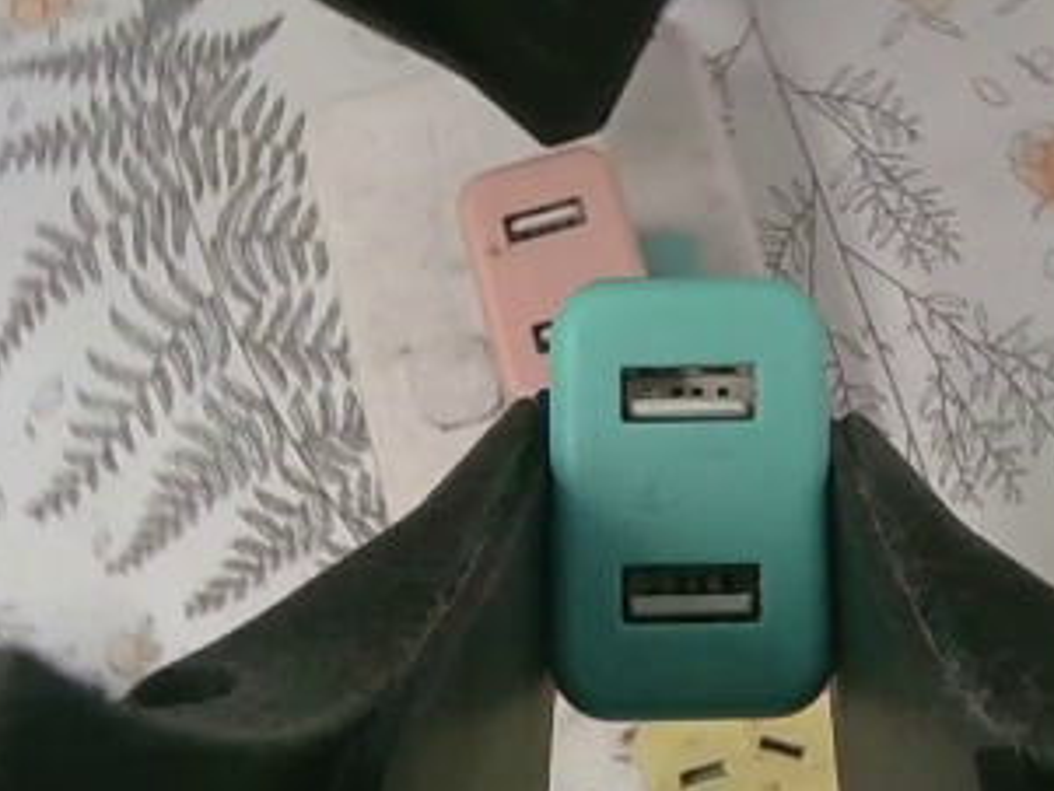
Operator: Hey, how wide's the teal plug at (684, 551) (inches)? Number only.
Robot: 1.0
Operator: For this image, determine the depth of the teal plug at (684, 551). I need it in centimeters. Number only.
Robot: 12.3
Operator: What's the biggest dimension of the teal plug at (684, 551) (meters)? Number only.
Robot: 0.039
